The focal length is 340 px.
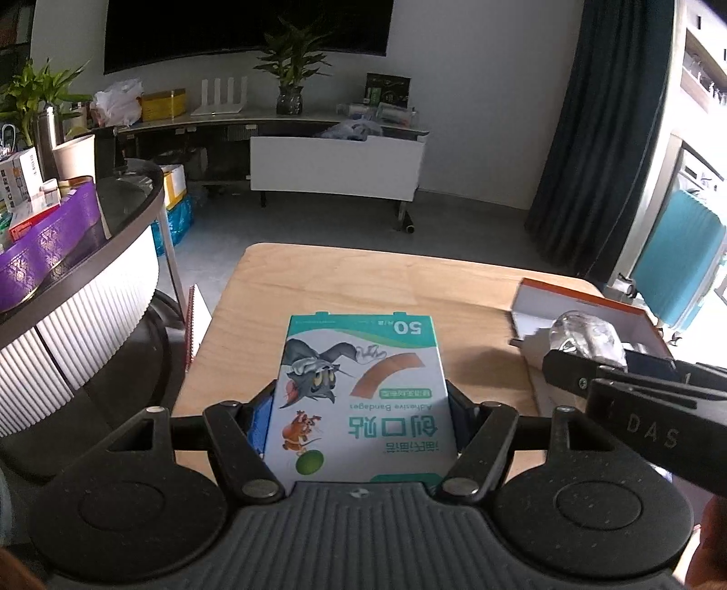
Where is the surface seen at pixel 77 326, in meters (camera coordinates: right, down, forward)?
(-0.401, 0.022, 0.353)

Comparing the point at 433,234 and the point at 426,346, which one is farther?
the point at 433,234

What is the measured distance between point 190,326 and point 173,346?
0.226 metres

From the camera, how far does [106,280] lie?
1.298 ft

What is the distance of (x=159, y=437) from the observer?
0.071 m

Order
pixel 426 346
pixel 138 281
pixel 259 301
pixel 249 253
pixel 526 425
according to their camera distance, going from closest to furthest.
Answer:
pixel 526 425 < pixel 426 346 < pixel 259 301 < pixel 249 253 < pixel 138 281

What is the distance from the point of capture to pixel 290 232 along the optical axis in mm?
1271

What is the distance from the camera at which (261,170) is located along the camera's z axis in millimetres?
1075

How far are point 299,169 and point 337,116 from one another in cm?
29.7

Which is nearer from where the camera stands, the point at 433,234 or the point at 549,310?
the point at 549,310

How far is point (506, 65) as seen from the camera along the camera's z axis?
1149 millimetres

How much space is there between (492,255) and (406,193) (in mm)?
463

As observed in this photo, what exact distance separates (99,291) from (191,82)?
4.357 feet

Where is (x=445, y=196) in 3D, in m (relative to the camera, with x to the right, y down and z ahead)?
(0.421, -0.588, 1.637)

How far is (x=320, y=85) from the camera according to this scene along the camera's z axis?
1243mm

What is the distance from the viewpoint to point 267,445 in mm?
110

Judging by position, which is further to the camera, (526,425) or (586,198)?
(586,198)

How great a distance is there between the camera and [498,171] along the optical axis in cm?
152.6

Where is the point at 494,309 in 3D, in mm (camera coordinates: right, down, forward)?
(165, -3, 406)

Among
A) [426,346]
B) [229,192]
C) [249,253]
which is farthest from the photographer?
[229,192]

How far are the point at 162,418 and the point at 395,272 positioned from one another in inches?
15.14

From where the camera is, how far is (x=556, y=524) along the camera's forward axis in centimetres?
4.4

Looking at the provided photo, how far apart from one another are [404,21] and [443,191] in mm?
886
